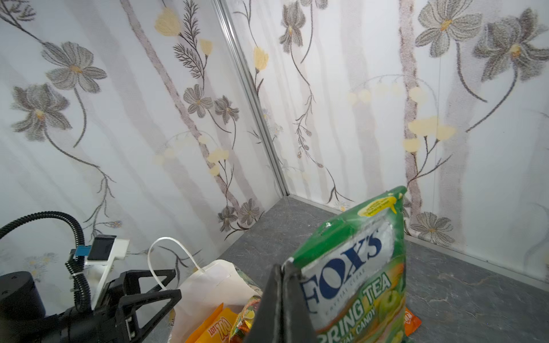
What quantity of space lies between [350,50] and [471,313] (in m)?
0.60

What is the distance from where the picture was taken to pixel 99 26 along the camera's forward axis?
1.615 feet

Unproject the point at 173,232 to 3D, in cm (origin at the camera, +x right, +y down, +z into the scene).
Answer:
(-37.8, 22.0, 67.3)

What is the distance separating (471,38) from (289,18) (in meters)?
0.42

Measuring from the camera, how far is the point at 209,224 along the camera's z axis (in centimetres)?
76.0

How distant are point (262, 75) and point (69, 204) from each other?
2.174 ft

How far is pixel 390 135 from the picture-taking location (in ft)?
1.70

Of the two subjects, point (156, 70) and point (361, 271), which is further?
point (156, 70)

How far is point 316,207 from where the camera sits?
811mm

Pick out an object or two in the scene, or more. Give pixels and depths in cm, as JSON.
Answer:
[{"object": "orange packet", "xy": [412, 322], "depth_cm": 41.1}]

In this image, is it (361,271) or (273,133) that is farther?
(273,133)

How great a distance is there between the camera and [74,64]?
0.47 meters

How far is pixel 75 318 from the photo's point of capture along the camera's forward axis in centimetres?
26.8

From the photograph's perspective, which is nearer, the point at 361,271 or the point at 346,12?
the point at 361,271

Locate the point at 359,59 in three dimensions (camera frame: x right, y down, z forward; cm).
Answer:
(19.2, -24.4, 48.1)

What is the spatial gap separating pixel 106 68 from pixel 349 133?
2.278 feet

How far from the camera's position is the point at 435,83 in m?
0.41

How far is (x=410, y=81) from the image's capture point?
432mm
